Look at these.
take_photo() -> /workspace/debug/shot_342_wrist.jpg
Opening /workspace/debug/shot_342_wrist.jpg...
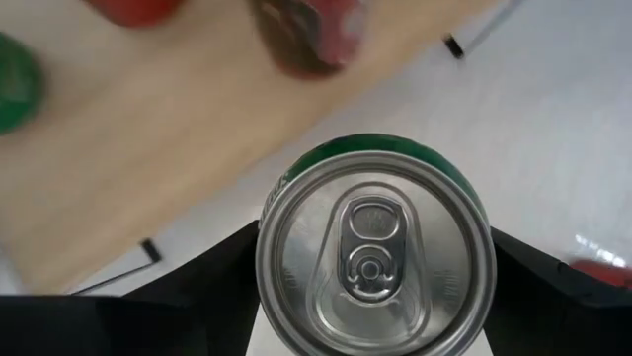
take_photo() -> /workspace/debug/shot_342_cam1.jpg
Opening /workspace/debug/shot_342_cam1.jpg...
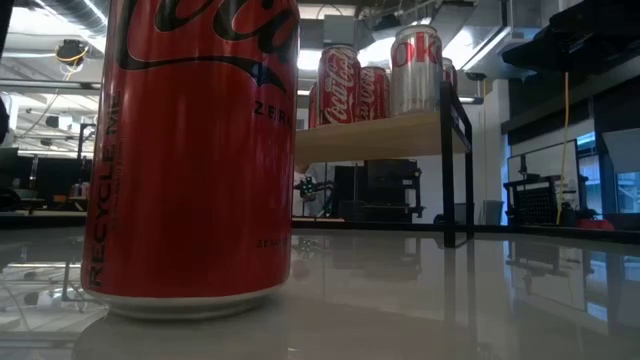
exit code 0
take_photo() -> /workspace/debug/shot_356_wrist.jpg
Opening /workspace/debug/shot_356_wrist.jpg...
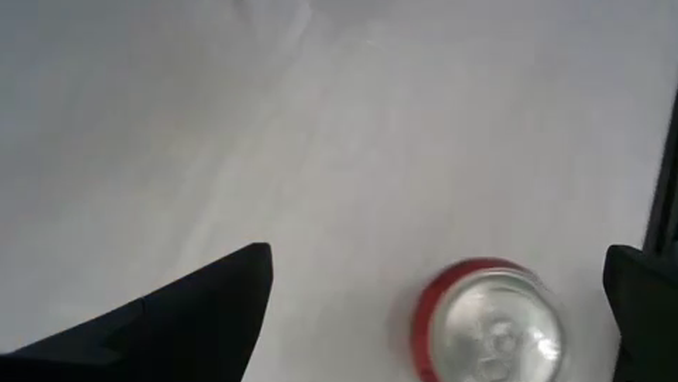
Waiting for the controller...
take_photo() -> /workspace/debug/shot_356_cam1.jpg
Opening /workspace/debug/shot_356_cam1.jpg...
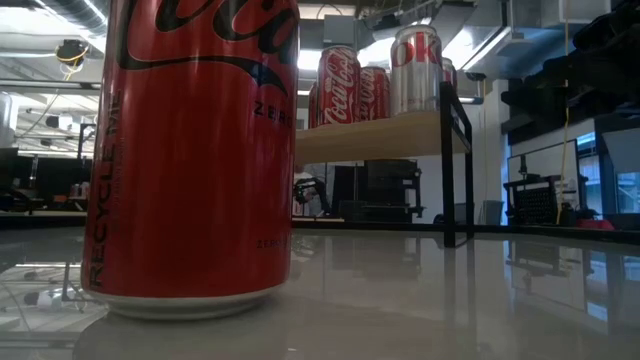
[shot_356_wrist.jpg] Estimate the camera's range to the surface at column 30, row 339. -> around 296 millimeters
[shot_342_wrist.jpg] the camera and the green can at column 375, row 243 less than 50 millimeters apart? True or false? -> false
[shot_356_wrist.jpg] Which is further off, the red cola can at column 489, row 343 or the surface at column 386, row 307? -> the surface at column 386, row 307
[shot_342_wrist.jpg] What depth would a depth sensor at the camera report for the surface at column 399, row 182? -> around 80 millimeters
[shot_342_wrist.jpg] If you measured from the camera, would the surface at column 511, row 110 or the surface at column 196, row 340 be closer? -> the surface at column 196, row 340
